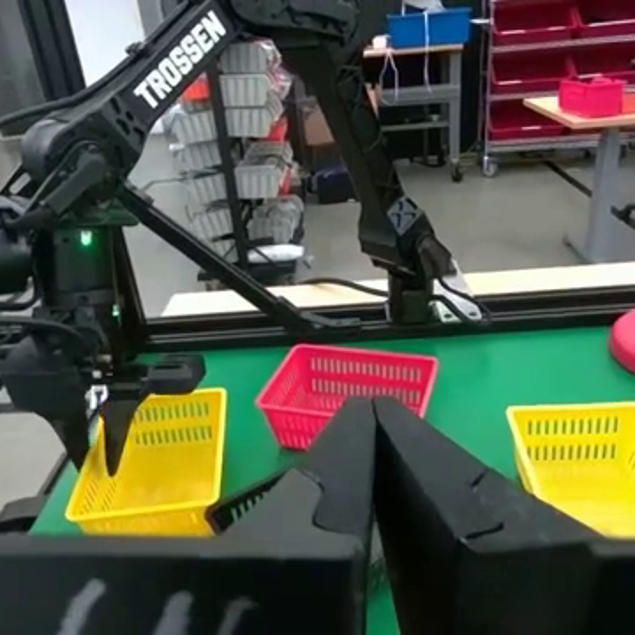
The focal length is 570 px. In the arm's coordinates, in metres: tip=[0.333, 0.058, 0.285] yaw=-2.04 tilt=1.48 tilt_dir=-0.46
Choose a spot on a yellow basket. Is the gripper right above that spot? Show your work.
Yellow basket: pixel (602, 464)
Where the gripper would land: below the image
Offset right in the image ≈ 0.186 m
Offset up in the image ≈ 0.276 m
Image right, in the arm's axes = (cos(yaw), sin(yaw)) = (cos(-2.04), sin(-2.04)) = (-0.452, -0.892)
Image up, in the arm's axes = (-sin(yaw), cos(yaw)) = (0.892, -0.452)
Move = offset right × image right + offset up × image up = 0.186 × (-0.452, -0.892) + 0.276 × (0.892, -0.452) = (0.162, -0.291) m
Goal = tip + move = (0.333, 0.058) + (0.162, -0.291) = (0.495, -0.233) m
Distance to move = √(0.162² + (-0.291)²) = 0.333 m
Lined up (within 0.02 m)? 0.333 ≥ 0.02, so no
